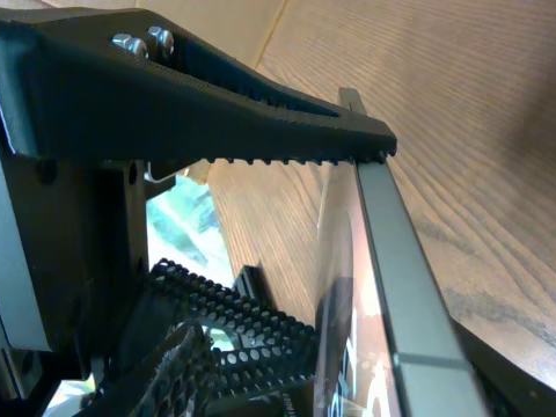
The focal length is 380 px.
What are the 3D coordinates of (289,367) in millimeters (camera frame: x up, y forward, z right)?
(-51, 121, 4)

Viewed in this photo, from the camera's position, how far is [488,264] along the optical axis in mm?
220

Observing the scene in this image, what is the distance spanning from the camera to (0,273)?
0.232ft

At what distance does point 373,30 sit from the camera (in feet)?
1.279

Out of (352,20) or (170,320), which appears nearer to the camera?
(170,320)

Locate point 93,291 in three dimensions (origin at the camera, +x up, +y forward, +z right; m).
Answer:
(-0.022, 0.102, -0.049)

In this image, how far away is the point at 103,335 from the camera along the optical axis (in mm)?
114

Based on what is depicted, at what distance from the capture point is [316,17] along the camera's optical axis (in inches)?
20.44

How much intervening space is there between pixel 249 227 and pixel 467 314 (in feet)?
1.157

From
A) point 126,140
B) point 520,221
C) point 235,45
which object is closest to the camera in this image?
point 126,140

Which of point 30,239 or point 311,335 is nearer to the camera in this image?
point 30,239

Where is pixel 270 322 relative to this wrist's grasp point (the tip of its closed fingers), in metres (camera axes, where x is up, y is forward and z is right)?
(-0.005, 0.036, -0.007)

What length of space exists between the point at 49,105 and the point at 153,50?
43mm

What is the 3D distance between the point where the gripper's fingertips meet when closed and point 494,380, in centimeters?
4.8

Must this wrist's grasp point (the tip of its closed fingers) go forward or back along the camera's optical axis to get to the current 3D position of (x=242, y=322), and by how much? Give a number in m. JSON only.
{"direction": "forward", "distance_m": 0.036}

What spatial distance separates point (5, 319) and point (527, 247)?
0.230 metres

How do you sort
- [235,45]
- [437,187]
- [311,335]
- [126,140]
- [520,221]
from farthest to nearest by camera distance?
[235,45] → [437,187] → [520,221] → [311,335] → [126,140]

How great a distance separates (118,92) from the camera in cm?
6.4

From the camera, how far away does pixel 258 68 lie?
0.676 meters

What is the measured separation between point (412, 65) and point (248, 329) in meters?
0.287

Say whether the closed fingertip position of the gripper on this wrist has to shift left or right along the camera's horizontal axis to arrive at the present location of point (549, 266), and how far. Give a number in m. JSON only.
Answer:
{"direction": "right", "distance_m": 0.139}

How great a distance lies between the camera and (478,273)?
22.4 cm

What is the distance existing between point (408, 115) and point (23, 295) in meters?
0.302

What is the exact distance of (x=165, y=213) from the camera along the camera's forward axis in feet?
2.754

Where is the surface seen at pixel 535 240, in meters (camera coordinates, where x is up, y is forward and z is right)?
(-0.018, 0.199, 0.142)

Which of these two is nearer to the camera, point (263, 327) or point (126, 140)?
point (126, 140)

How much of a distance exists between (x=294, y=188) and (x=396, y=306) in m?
0.388
